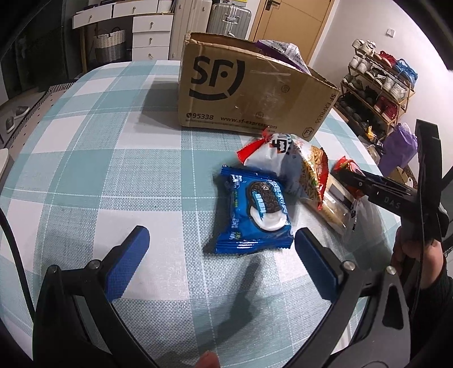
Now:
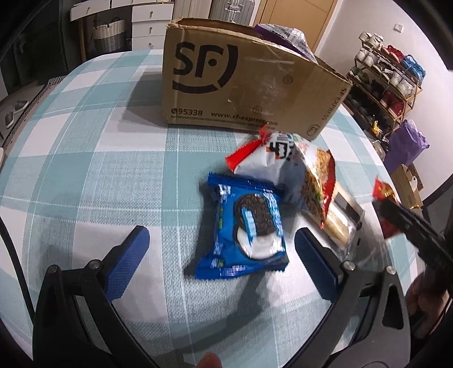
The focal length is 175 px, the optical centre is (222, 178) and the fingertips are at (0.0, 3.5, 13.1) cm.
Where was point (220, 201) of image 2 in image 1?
[233, 187]
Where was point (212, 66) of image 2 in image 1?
[223, 77]
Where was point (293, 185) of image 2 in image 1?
[292, 176]
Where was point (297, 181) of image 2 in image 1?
[296, 171]
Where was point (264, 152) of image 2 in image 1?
[268, 148]
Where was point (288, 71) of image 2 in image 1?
[285, 81]
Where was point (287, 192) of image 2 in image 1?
[288, 182]
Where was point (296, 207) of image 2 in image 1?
[295, 196]
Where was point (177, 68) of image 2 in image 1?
[194, 77]
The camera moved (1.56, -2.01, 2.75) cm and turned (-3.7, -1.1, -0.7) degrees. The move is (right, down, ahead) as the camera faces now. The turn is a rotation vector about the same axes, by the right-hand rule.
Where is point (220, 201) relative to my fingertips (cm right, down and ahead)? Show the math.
Same point in image 1: (233, 187)
Lens distortion: small
Without the rotation = (233, 187) rotated by (3.7, 1.1, 0.7) degrees = (236, 176)
Disparity in y = 176 - 201 = -25 px
Pixels from centre = 176 - 178 = -2 px
Depth = (focal length * move down - pixels from centre * move ahead) / disparity = (175 * (-2.01) - (-2) * 2.75) / (-25) = (-351.75 - (-5.5)) / (-25) = -346.25 / (-25) = 13.8 cm
Right of the camera = (x - centre x) * depth / focal length = (220 - 222) * 13.8 / 175 = -0.2 cm
Down from the camera = (y - centre y) * depth / focal length = (201 - 178) * 13.8 / 175 = 1.8 cm
From the fingertips = (right, down, depth) - fingertips = (-0.2, 1.8, 13.8) - (0.0, 3.5, 13.1) = (-0.2, -1.7, 0.7) cm
Would the fingertips close on that exact spot? maybe
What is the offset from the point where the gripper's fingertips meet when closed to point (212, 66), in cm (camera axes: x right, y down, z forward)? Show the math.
Same point in image 1: (223, 77)
Lens distortion: too large to triangulate
Estimated depth ~ 14.0 cm
Right of the camera ~ -0.9 cm
Down from the camera ~ -10.5 cm
From the fingertips = (right, down, depth) - fingertips = (-0.9, -10.5, 14.0) - (0.0, 3.5, 13.1) = (-0.9, -14.0, 0.9) cm
Would the fingertips close on that exact spot? no
